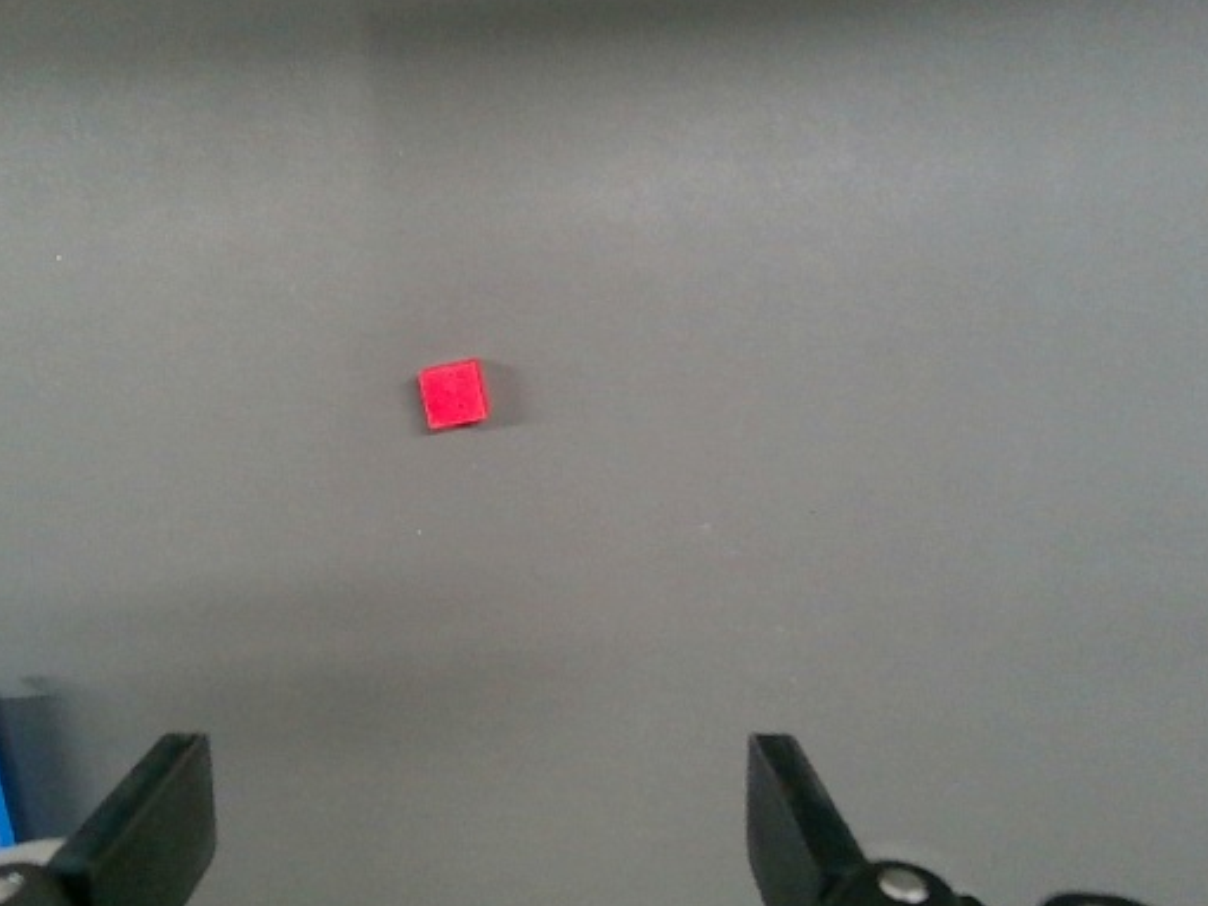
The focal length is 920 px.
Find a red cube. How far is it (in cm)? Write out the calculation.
Pixel: (455, 400)
Edges: (447, 362), (459, 425)
Apparent span = √((459 - 447)² + (425 - 362)²) = 64 px
Real span ≈ 4.0 cm
Distance = focal length × real span / apparent span = 920 × 4.0 / 64 = 57.5 cm
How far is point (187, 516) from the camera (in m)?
0.618
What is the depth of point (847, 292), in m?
0.583
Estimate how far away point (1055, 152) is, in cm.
56.7
